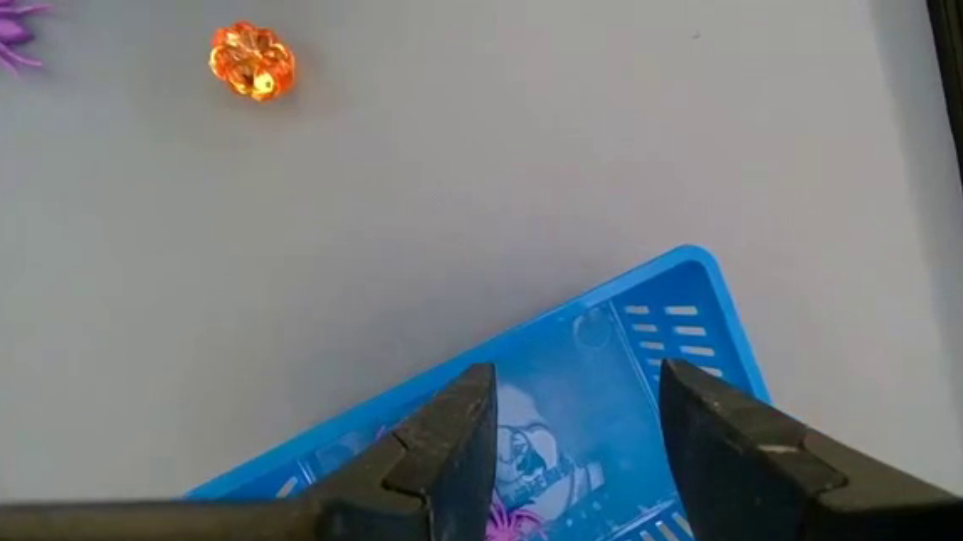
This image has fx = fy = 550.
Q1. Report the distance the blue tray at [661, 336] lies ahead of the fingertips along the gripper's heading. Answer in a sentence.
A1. The approach-axis offset between the TCP and the blue tray at [661, 336] is 7.3 centimetres.

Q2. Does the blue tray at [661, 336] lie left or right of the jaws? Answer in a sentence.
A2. To grasp the blue tray at [661, 336], the jaws have to slide right.

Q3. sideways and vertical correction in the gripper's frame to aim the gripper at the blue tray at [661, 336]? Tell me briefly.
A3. Go 3.6 centimetres right and 2.1 centimetres down.

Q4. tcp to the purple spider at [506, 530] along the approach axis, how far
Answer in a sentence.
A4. In the pointing direction, the distance still to close between the jaws and the purple spider at [506, 530] is 6.0 centimetres.

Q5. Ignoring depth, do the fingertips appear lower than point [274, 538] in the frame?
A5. No.

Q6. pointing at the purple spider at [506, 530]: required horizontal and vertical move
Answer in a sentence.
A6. The alignment correction needed for the purple spider at [506, 530] in the gripper's own frame is 1.6 centimetres left and 9.2 centimetres down.

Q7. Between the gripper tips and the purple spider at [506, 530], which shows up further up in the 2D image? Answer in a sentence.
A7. In the 2D image, the gripper tips appear further up.

